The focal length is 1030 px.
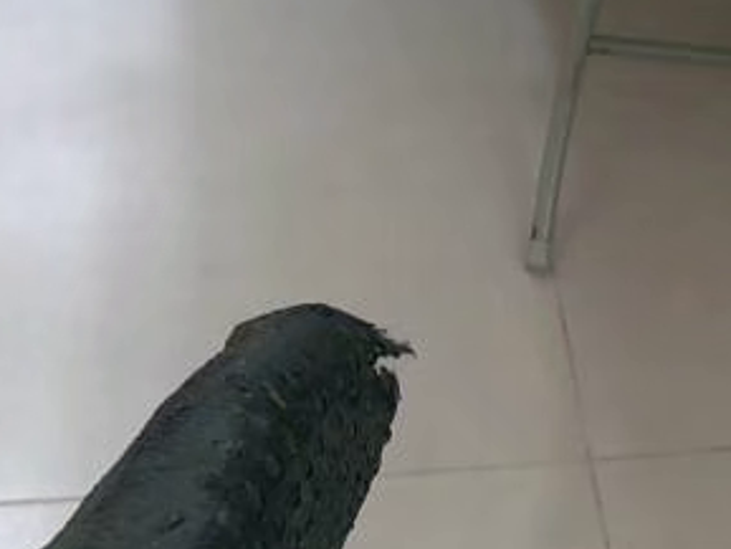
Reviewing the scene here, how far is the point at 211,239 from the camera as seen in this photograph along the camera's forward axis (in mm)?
910

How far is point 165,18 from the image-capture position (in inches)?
39.20

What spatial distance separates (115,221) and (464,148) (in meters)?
0.32

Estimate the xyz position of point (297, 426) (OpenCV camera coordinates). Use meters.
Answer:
(-0.005, 0.012, 0.080)

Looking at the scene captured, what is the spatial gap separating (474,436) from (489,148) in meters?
0.28

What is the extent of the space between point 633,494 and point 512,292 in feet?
0.68

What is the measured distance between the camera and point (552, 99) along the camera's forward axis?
1010 millimetres

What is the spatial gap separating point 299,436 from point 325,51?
948 millimetres

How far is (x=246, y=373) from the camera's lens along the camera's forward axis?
0.08 metres

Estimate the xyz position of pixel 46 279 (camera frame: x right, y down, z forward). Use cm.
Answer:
(-25.1, 0.4, 87.7)

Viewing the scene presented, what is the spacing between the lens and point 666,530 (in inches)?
33.33

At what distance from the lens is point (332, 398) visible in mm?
87

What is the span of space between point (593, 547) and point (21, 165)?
57.5 cm

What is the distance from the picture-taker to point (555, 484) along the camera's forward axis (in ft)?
2.79

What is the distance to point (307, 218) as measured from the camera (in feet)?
3.04

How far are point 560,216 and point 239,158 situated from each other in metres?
0.30

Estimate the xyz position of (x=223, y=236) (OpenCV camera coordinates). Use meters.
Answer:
(-0.117, -0.033, 0.912)

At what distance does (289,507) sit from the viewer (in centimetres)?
7.5
